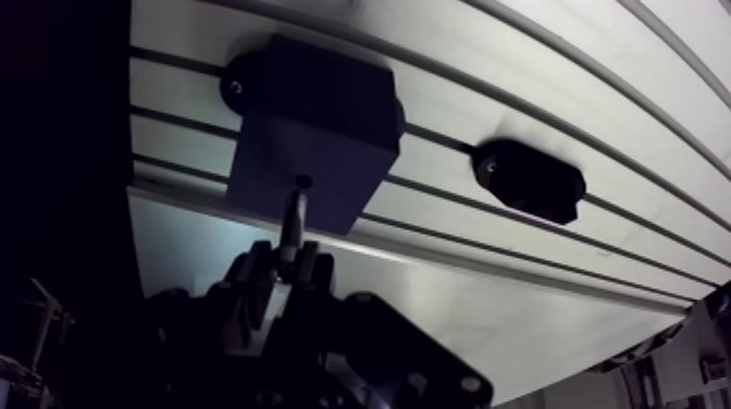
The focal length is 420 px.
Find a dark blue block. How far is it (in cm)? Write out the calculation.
Pixel: (316, 103)
Edges: (243, 118), (394, 160)
Size in the image = sqrt((394 - 243)**2 + (160 - 118)**2) = 157 px
True size ~ 7.4 cm
Distance = focal length * true size / size in the image = 420 * 7.4 / 157 = 19.8 cm
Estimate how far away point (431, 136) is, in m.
0.283
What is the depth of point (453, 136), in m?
0.276
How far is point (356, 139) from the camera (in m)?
0.191
